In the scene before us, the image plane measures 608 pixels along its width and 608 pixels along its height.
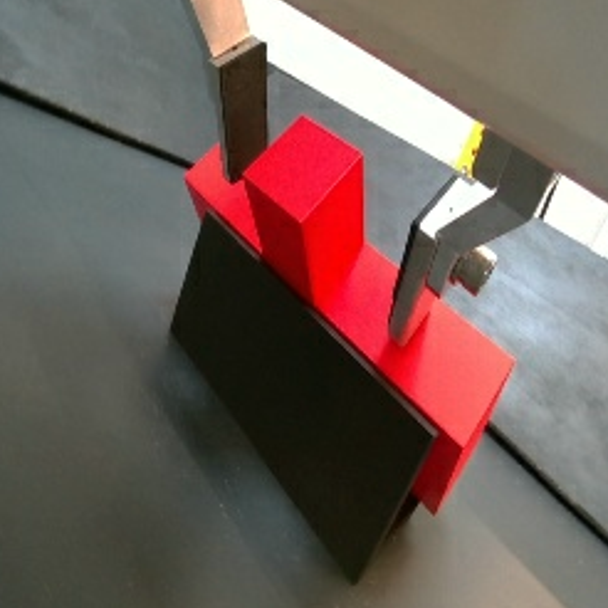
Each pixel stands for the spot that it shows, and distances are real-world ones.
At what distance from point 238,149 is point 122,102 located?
0.33 metres

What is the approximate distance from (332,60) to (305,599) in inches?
28.81

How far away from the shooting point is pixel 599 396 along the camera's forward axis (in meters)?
0.32

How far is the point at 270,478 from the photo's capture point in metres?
0.15

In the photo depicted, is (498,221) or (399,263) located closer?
(498,221)

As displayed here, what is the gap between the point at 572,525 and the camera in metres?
0.27

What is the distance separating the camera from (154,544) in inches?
4.05

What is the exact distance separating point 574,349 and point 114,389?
36.5 centimetres

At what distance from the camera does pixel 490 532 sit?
0.20 metres

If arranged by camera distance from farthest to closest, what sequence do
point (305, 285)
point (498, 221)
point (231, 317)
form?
point (231, 317)
point (305, 285)
point (498, 221)

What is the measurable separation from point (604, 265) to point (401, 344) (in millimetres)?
358

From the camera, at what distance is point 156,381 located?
0.503ft

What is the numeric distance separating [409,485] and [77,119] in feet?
1.31

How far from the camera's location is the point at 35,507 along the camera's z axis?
9.4 cm

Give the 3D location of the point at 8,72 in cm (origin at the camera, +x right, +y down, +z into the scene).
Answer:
(-25.1, -14.8, 32.0)

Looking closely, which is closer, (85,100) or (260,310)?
(260,310)

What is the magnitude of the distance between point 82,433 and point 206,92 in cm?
47.5

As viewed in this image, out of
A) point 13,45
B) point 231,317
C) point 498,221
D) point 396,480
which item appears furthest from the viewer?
point 13,45

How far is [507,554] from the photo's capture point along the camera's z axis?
0.640 feet

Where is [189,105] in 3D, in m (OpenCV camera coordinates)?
(-0.147, -0.191, 0.491)

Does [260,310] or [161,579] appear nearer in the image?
[161,579]

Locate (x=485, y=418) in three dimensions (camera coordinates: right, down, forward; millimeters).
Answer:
(67, 32, 144)

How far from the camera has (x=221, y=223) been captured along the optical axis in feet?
0.56
